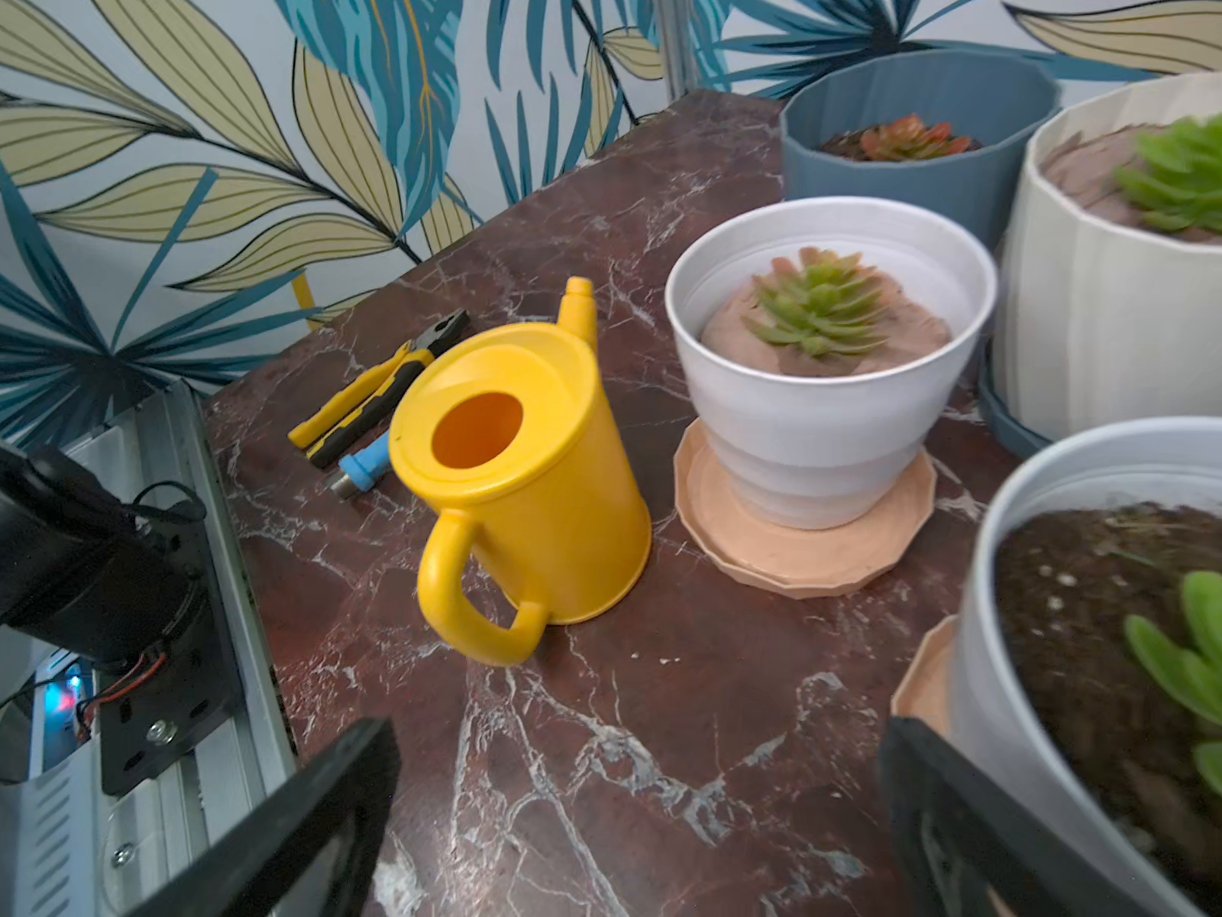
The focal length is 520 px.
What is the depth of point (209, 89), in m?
0.460
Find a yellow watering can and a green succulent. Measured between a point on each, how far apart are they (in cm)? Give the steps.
Yellow watering can: pixel (525, 374), depth ~ 22.2 cm
Green succulent: pixel (821, 303), depth ~ 22.3 cm
Gap in the image plane ~ 13.1 cm
Depth gap = 22.3 - 22.2 = 0.1 cm
Straight-line distance = sqrt(gap in the image plane**2 + depth gap**2) = sqrt(13.1**2 + 0.1**2) = 13.1 cm
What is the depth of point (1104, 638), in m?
0.143
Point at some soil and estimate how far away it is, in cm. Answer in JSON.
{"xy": [1091, 568], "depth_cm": 15.5}
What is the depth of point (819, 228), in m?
0.266
